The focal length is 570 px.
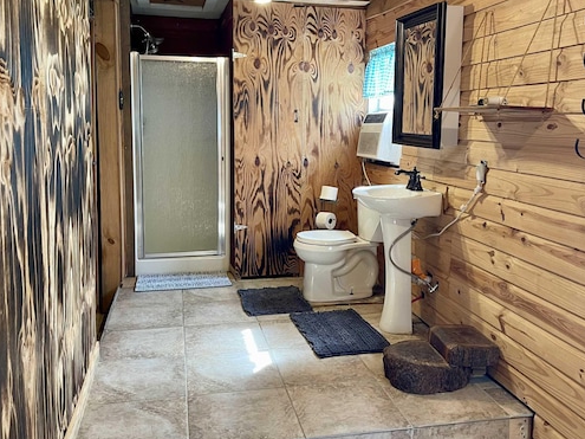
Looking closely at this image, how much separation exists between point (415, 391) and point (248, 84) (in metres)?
2.58

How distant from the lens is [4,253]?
4.44 feet

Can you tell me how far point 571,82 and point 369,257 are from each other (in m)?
1.99

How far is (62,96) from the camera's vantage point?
2.04 m

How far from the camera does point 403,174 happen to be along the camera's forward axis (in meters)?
3.49

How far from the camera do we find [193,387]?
2574 millimetres

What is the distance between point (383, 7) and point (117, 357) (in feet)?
9.35

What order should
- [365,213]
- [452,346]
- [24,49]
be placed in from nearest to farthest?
[24,49] < [452,346] < [365,213]

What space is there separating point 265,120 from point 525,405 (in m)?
2.69

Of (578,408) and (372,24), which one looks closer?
(578,408)

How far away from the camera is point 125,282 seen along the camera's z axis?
423 cm

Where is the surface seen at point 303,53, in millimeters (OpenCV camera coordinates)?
(81, -1246, 4245)

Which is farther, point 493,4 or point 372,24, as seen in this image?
point 372,24

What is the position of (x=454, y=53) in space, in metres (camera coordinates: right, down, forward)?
(0.83, -0.84, 2.87)

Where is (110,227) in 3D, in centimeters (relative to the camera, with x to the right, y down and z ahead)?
(-132, 6, 413)

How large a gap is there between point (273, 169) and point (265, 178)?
0.09 meters

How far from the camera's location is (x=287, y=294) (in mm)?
3951

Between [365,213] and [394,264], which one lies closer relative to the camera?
[394,264]

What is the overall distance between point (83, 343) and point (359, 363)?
1308mm

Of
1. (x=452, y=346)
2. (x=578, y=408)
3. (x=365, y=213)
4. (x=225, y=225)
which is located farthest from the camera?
(x=225, y=225)

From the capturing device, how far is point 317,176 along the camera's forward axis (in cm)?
443

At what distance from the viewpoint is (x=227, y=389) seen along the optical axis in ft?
8.39

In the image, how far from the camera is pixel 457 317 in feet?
9.74
